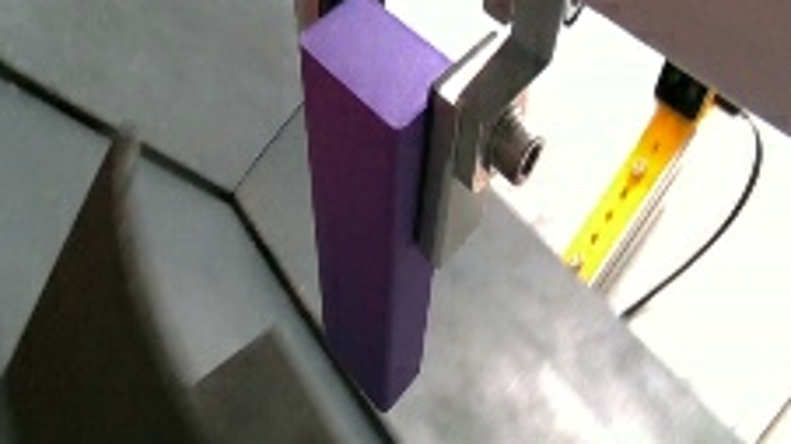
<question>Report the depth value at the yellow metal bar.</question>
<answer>471 mm</answer>
